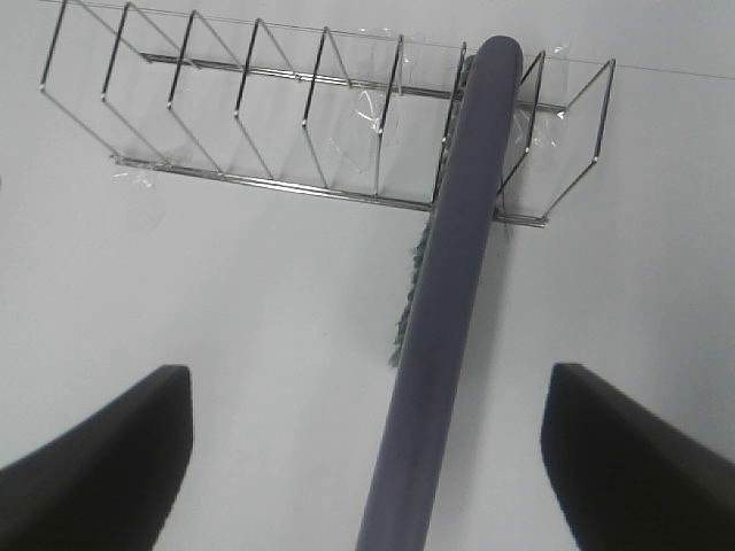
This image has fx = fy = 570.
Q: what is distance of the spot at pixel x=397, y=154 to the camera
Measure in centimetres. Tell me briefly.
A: 39.8 centimetres from the camera.
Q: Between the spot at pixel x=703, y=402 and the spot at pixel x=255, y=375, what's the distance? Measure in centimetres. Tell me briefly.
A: Somewhere around 28.4 centimetres.
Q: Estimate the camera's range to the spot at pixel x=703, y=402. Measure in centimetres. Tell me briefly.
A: Around 36.2 centimetres.
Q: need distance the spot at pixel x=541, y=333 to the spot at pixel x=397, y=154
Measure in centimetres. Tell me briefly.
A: About 15.4 centimetres, straight-line.
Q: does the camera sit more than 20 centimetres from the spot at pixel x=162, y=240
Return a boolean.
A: true
